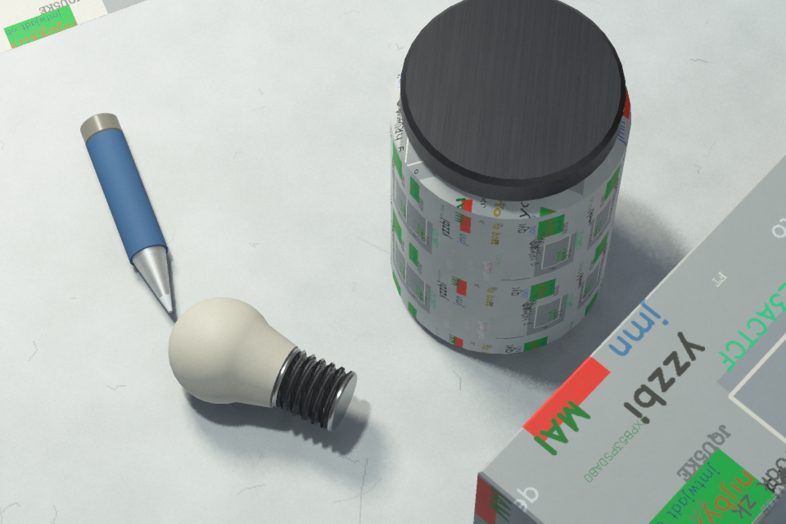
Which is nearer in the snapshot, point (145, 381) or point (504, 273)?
point (504, 273)

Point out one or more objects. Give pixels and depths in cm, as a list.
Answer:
- marker (128, 201): 99.1 cm
- jar (505, 171): 85.2 cm

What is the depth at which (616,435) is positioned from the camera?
0.63 m

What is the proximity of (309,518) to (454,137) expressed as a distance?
0.18m

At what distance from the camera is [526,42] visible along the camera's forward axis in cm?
87.5

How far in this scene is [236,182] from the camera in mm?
1013

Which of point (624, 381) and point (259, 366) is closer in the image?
point (624, 381)

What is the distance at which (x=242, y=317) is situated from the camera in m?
0.94

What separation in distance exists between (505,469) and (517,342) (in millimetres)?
343

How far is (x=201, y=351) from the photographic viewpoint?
0.94 metres

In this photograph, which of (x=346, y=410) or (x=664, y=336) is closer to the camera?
(x=664, y=336)

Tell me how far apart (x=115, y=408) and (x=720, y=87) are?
0.29m

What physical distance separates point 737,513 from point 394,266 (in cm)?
37.3

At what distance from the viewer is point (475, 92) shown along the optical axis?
866 millimetres

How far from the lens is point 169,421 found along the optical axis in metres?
0.97

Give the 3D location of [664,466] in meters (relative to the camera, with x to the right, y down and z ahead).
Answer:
(0.069, 0.052, 0.623)

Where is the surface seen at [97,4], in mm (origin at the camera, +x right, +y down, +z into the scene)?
(-128, -111, 1051)

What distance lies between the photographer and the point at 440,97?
865 millimetres
